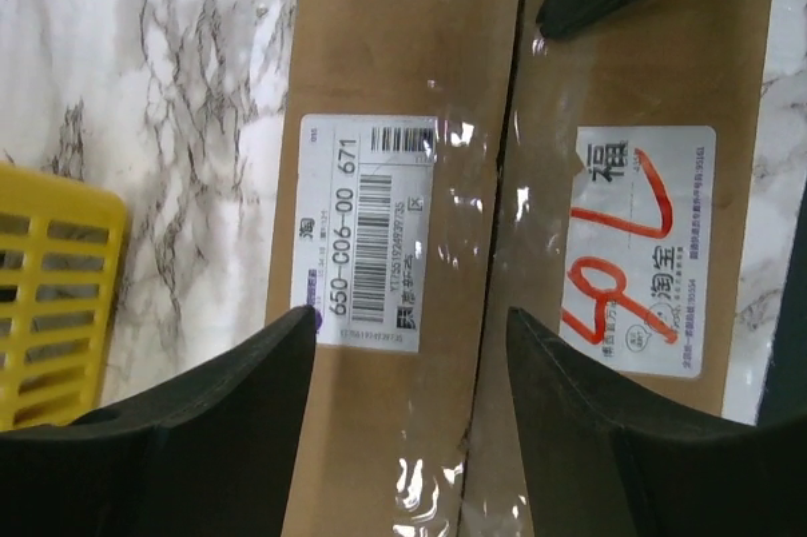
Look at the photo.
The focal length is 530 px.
> Versus the box @ (405,27), is the printed label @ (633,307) further right or further left in the image?
A) right
B) left
A)
> Looking at the frame, which way is the printed label from the box @ (405,27), up or down?
A) down
B) up
A)
